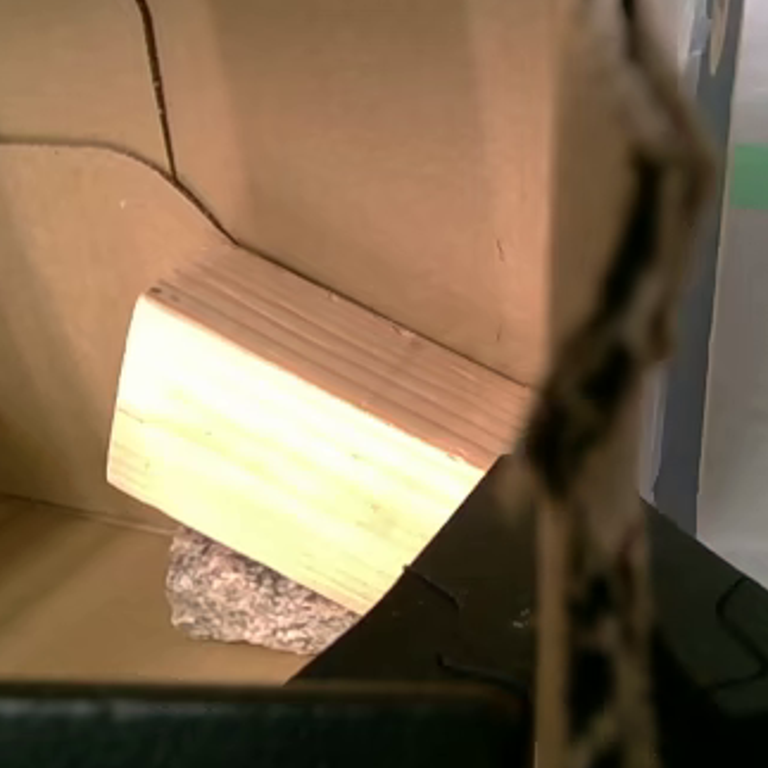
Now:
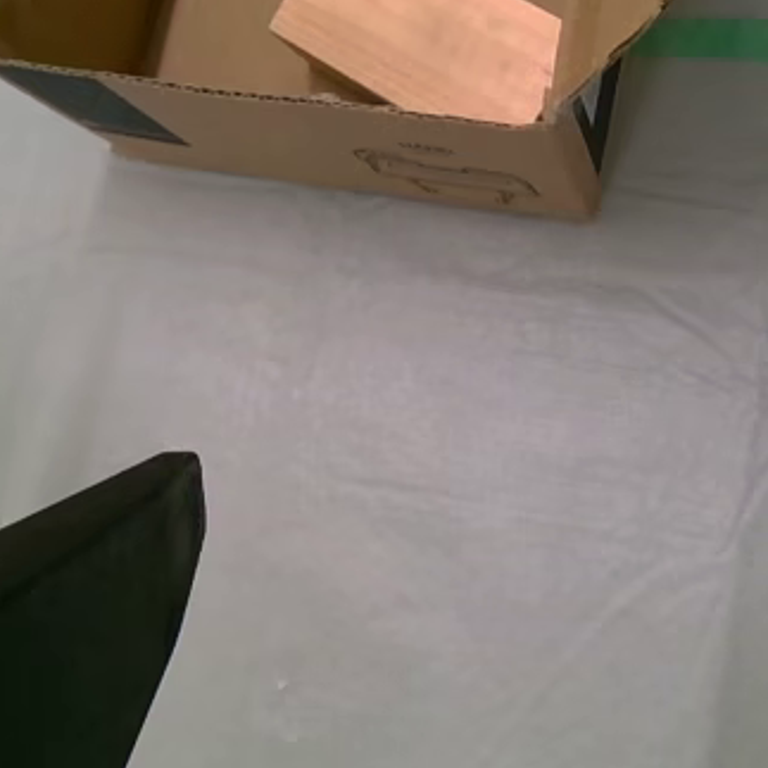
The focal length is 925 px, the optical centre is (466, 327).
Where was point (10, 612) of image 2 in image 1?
on the gripper
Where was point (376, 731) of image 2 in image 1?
out of view
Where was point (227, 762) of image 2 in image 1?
out of view
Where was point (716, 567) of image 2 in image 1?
out of view
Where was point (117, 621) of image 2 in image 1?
on the gripper
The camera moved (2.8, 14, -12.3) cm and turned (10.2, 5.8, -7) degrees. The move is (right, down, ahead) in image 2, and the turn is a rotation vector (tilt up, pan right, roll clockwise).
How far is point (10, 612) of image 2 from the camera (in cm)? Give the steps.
In image 1: it moves with the camera, so can't triangulate
Depth by eye ~ 6.8 cm
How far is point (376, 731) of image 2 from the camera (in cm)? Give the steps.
In image 1: out of view, so can't triangulate
Depth by eye ~ 35.4 cm
